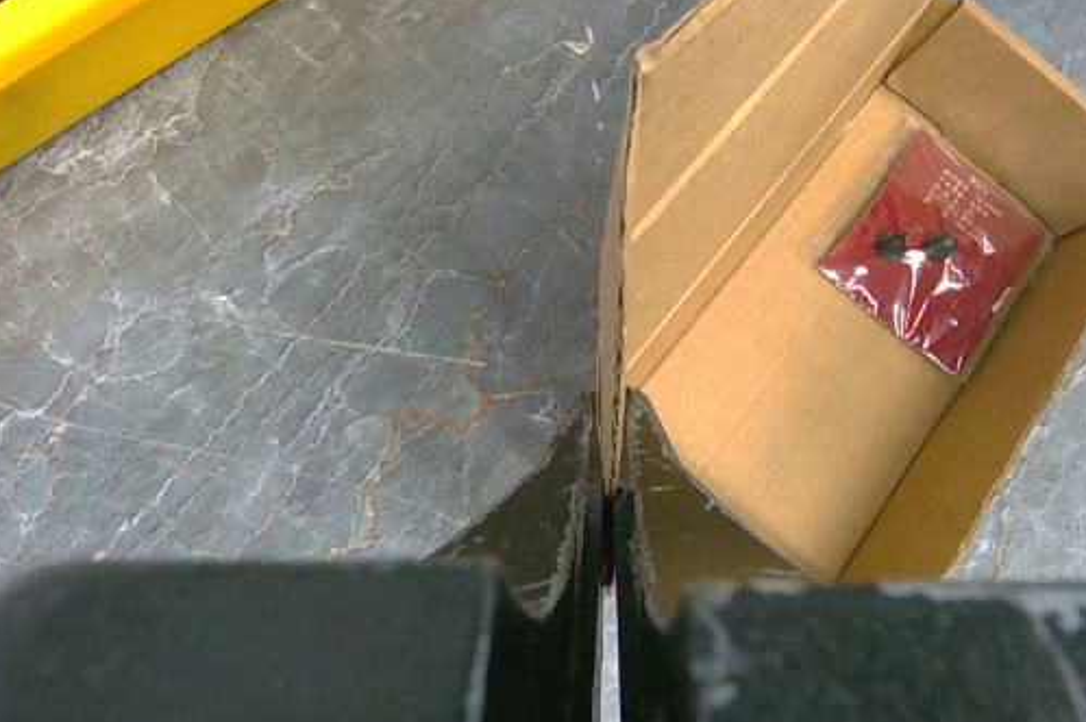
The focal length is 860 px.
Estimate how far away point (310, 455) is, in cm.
24.8
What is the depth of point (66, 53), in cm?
22.3
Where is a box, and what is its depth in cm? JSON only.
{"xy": [858, 457], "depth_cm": 27.5}
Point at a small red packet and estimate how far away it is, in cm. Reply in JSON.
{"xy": [941, 255], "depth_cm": 29.6}
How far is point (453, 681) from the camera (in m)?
0.032
